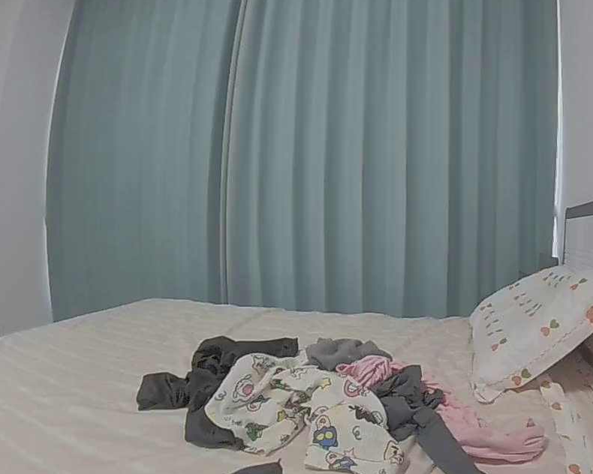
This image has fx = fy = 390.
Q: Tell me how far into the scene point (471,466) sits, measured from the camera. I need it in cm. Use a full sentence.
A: From the lens, point (471,466) is about 45.0cm away.
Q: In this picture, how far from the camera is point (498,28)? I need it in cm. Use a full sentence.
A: In this image, the depth of point (498,28) is roughly 159.4cm.
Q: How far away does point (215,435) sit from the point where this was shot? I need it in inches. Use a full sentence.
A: Relative to the camera, point (215,435) sits at a depth of 24.7in.
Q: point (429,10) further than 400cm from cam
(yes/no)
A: no
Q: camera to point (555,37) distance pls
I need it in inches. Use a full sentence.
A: Point (555,37) sits 57.3in from the camera.
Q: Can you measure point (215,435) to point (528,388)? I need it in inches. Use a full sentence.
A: The distance from point (215,435) to point (528,388) is 24.8in.
